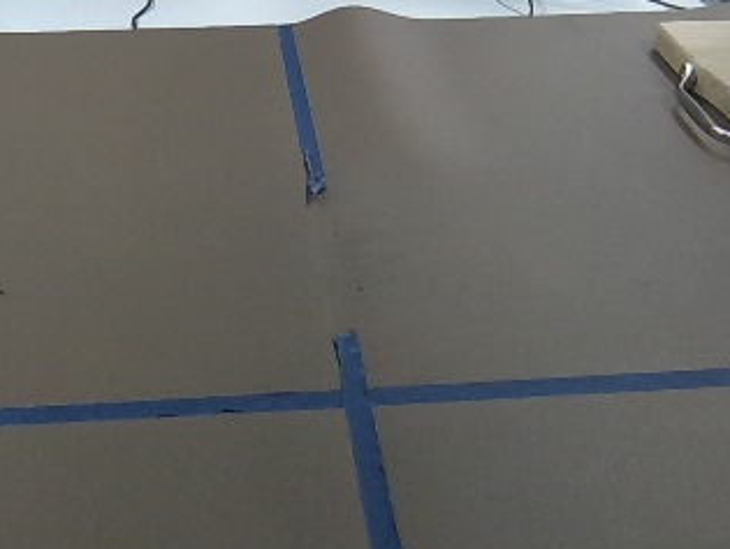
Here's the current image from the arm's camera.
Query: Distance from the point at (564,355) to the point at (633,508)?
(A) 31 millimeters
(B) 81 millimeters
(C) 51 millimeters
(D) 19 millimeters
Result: (B) 81 millimeters
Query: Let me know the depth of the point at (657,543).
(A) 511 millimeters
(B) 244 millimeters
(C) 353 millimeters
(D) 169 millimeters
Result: (C) 353 millimeters
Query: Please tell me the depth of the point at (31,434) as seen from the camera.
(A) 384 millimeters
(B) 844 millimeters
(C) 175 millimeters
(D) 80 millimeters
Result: (A) 384 millimeters
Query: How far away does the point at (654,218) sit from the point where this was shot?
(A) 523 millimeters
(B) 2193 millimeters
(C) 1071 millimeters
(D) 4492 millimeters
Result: (A) 523 millimeters
